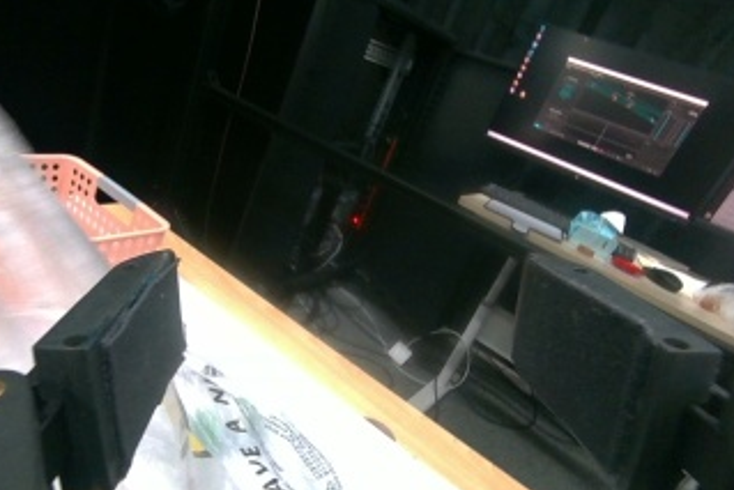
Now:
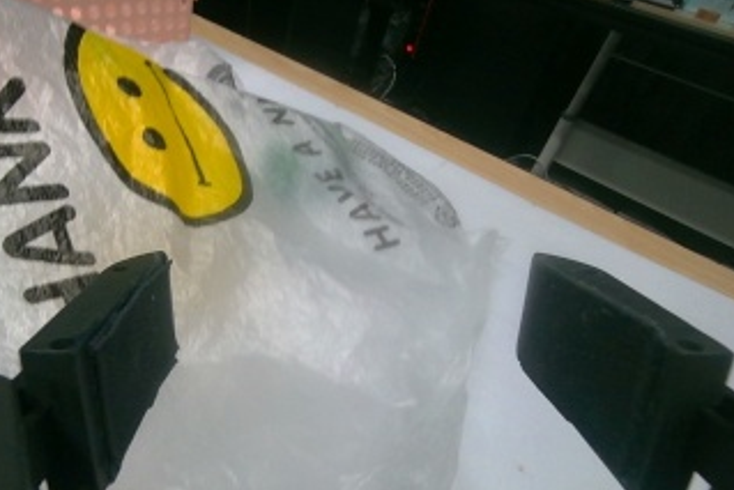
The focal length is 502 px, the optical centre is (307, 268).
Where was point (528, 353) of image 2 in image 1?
on the gripper
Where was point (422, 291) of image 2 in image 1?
out of view
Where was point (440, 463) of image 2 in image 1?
out of view
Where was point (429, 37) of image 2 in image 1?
[372, 214]
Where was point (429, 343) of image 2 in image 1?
out of view
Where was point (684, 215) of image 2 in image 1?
hidden
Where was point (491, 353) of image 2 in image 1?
out of view
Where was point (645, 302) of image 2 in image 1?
on the gripper
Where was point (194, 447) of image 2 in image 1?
out of view
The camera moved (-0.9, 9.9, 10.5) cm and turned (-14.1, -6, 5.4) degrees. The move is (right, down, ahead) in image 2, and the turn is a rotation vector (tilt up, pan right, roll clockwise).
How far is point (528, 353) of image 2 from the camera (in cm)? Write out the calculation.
Same point in image 1: it moves with the camera, so can't triangulate
Estimated depth: about 9.8 cm
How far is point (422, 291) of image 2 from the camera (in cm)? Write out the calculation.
Same point in image 1: out of view, so can't triangulate
Estimated depth: about 26.9 cm
